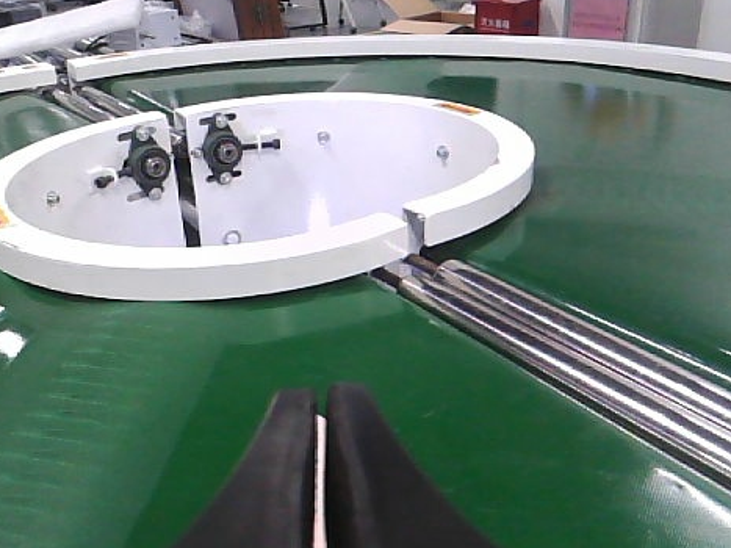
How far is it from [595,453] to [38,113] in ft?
3.701

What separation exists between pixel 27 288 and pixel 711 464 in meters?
0.552

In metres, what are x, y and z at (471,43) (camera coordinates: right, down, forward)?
(0.218, -0.477, 1.602)

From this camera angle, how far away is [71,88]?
1455mm

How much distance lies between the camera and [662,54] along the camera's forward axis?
54.74 inches

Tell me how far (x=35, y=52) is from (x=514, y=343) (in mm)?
1655

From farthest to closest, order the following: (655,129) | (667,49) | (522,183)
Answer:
(667,49)
(655,129)
(522,183)

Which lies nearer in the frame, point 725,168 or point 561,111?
point 725,168

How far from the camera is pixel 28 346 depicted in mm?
592

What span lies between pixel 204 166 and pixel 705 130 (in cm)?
69.4

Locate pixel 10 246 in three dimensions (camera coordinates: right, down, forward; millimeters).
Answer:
(-317, -24, 675)

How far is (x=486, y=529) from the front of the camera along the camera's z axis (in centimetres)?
41.8

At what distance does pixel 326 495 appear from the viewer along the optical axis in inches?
4.49

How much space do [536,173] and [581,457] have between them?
1.742 feet

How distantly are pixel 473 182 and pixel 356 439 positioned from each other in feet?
2.301

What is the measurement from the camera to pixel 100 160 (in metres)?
1.018

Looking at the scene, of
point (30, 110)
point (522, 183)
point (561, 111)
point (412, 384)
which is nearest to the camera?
point (412, 384)

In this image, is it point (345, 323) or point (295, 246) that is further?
point (295, 246)

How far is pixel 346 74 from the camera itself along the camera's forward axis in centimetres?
151.7

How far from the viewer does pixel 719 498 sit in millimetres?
436

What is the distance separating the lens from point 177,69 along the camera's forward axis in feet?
5.272

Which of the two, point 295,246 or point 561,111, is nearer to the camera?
point 295,246

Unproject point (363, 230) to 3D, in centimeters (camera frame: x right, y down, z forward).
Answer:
(-0.1, -3.8, 68.1)
